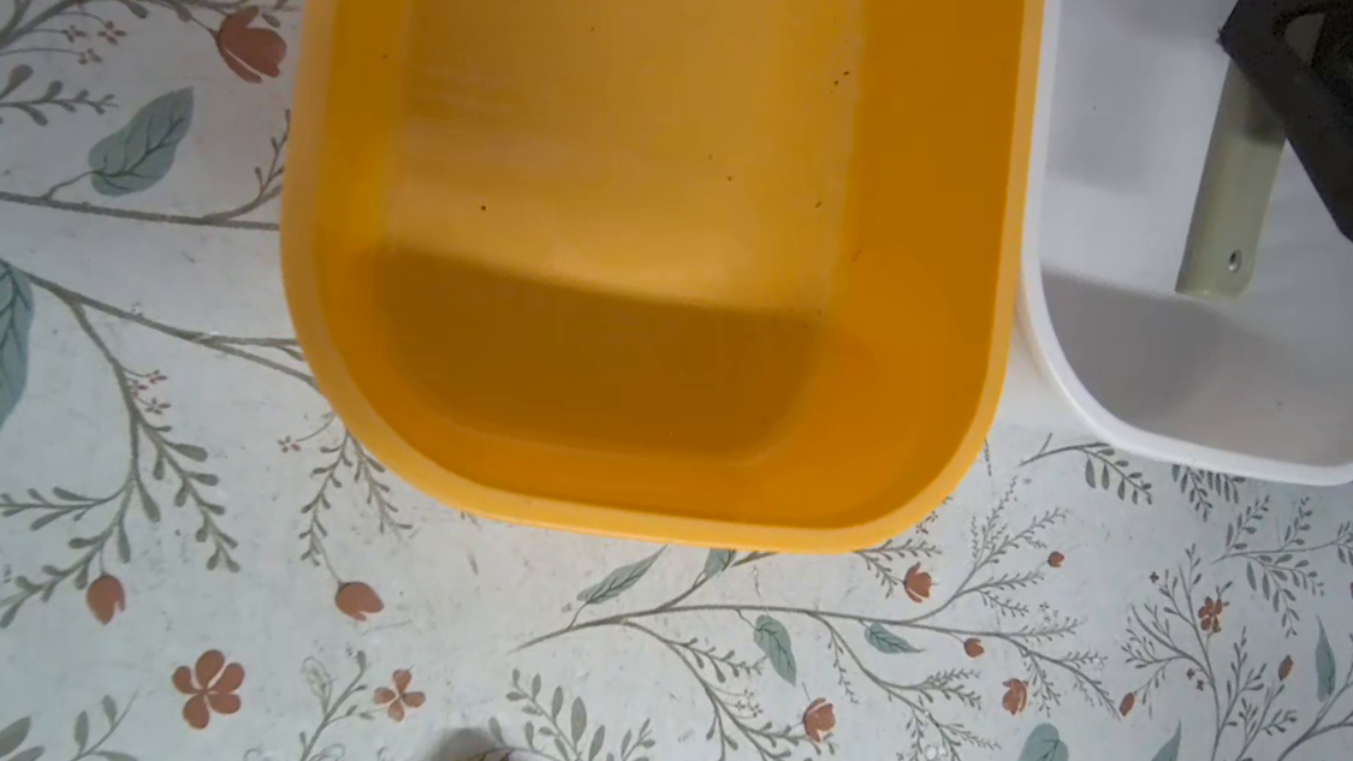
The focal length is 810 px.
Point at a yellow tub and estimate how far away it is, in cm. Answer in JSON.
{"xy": [664, 107], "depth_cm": 22.7}
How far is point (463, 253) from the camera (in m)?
0.21
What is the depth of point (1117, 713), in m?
0.29
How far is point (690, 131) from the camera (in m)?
0.23
